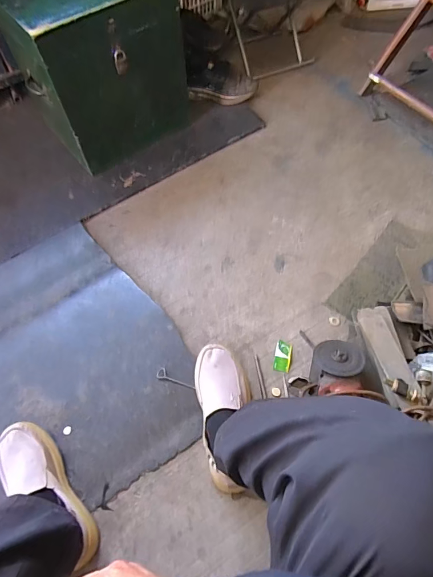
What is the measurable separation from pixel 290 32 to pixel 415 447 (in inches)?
49.22

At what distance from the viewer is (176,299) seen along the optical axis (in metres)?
0.826

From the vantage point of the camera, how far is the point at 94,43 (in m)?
0.774

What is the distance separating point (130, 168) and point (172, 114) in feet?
0.592

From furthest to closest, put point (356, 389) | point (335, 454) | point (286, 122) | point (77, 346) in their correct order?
point (286, 122), point (77, 346), point (356, 389), point (335, 454)

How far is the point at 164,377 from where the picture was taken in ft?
2.378

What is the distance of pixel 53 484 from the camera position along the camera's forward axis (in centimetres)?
58.5

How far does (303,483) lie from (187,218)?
0.719 m

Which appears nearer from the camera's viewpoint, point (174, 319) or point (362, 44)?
point (174, 319)

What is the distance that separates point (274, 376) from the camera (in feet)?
2.422

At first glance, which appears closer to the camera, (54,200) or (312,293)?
(312,293)

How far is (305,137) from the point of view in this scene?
1.029 meters

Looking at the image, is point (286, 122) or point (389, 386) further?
point (286, 122)

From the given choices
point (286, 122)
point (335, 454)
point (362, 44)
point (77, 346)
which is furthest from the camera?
point (362, 44)

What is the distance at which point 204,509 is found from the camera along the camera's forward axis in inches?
24.79

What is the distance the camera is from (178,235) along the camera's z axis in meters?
0.911

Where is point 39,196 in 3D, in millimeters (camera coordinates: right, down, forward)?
(-439, -227, 945)

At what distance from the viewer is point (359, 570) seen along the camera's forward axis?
26.4cm

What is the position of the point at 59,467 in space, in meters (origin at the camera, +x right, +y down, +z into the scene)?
(-0.260, 0.296, 0.625)

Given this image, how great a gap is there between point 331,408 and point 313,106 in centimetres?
95.1

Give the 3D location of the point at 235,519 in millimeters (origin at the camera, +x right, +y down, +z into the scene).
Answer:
(32, 385, 627)

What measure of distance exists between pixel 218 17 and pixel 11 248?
3.198 feet

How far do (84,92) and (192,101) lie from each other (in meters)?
0.335
